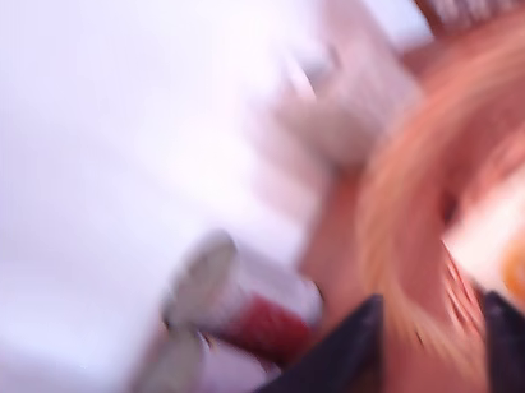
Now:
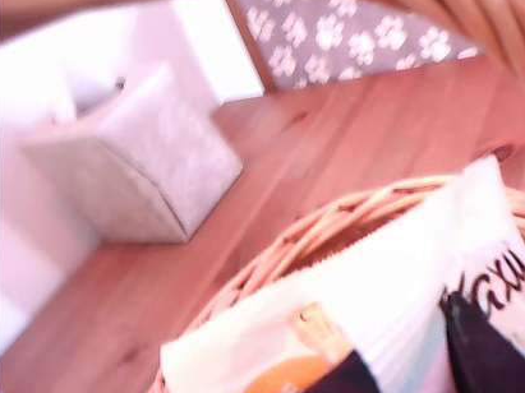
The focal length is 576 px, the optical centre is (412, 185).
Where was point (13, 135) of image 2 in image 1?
[268, 109]
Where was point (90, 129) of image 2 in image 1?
[328, 96]
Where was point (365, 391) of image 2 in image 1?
on the gripper
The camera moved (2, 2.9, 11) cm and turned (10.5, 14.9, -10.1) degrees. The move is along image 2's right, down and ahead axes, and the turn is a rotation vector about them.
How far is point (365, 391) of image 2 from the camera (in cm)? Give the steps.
Match in image 1: it moves with the camera, so can't triangulate
Depth ≈ 8.8 cm
